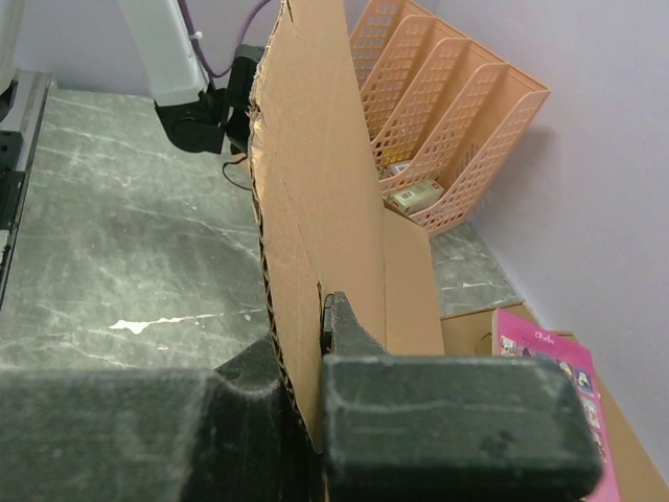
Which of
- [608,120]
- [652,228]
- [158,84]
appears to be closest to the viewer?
[158,84]

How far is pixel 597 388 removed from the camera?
1.515ft

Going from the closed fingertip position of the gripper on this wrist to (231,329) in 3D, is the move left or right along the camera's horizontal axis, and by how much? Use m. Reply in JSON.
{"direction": "left", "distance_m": 0.130}

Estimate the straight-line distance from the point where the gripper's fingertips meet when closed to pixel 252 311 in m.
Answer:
0.391

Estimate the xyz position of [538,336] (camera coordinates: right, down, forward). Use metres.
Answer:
(0.236, 0.106, 0.491)

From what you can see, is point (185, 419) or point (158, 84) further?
point (158, 84)

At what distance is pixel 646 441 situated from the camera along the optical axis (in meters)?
0.537

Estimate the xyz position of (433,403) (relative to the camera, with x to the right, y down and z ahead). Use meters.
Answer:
(0.007, 0.012, 0.032)

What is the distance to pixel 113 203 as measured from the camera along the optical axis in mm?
573

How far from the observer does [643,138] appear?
523mm

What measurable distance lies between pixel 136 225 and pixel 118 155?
6.26 inches

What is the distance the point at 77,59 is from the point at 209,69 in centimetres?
42.4

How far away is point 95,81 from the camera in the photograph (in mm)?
758

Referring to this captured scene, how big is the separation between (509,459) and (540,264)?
2.369 feet

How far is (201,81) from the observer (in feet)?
1.503

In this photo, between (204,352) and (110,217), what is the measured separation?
244 millimetres

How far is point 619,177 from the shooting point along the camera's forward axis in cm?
55.4

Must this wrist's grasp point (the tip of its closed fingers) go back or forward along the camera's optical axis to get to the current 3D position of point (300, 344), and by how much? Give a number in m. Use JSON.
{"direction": "back", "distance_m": 0.057}

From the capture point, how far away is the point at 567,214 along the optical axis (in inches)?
24.76

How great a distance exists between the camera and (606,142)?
1.859 feet

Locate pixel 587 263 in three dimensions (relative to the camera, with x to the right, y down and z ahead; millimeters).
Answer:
(363, 22, 602)

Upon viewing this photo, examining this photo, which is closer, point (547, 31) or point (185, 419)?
point (185, 419)

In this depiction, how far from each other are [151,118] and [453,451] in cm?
82.1

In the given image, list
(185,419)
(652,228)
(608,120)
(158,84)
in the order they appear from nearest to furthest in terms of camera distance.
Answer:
(185,419)
(158,84)
(652,228)
(608,120)

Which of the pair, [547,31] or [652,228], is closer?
[652,228]

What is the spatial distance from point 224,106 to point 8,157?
34.1 centimetres

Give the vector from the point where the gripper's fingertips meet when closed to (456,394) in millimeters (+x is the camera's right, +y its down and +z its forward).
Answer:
(12, -5, -118)
